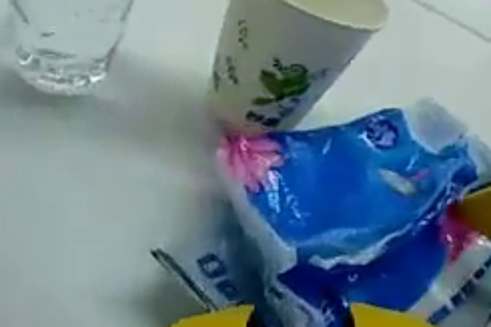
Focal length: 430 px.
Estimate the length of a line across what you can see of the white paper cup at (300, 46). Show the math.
Actual size ≈ 5.9 cm
Endpoints: (221, 26), (351, 60)
Size in pixels = sqrt((351 - 221)^2 + (60 - 26)^2) = 134 px
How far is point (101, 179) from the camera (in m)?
0.161
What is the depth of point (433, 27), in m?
0.451
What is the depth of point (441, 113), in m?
0.270
